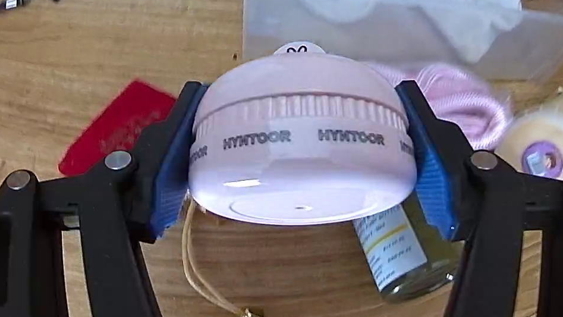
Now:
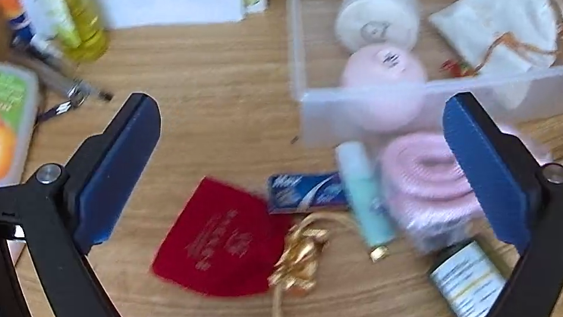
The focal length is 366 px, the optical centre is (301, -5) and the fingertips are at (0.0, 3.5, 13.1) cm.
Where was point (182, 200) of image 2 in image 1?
[106, 100]
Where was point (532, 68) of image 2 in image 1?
[494, 22]
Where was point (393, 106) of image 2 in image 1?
[342, 8]
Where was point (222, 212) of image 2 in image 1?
[145, 113]
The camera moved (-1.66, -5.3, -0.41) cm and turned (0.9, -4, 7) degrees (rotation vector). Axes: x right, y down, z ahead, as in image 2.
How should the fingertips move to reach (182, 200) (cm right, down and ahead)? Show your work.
In image 1: (106, 100)
Lens distortion: too large to triangulate
Depth by eye ≈ 20.0 cm
Right of the camera ≈ -7.7 cm
Down from the camera ≈ 13.1 cm
Offset = (right, down, depth) - fingertips = (-7.7, 13.1, 20.0) - (0.0, 3.5, 13.1) = (-7.7, 9.6, 6.9) cm
Would closing now pinch that exact spot? no
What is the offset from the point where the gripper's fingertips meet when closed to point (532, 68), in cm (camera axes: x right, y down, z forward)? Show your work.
In image 1: (494, 22)
Lens distortion: too large to triangulate
Depth by eye ≈ 25.2 cm
Right of the camera ≈ 18.8 cm
Down from the camera ≈ 5.9 cm
Offset = (right, down, depth) - fingertips = (18.8, 5.9, 25.2) - (0.0, 3.5, 13.1) = (18.8, 2.4, 12.1) cm
Would closing now pinch that exact spot? no
